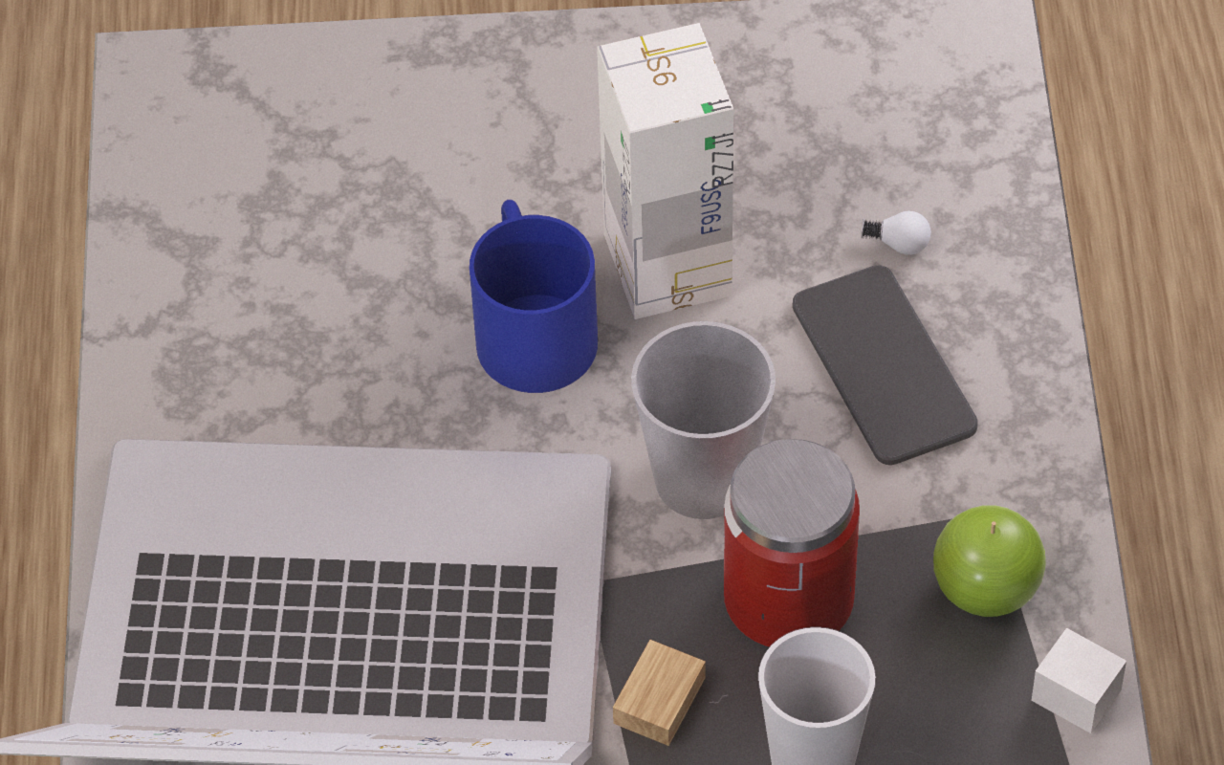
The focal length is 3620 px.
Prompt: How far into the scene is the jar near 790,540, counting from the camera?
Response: 2.13 m

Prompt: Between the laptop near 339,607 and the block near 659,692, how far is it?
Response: 0.21 m

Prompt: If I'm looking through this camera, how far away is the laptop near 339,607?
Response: 2.24 m

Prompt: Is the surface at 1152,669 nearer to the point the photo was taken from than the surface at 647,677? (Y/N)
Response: N

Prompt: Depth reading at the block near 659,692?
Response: 2.19 m

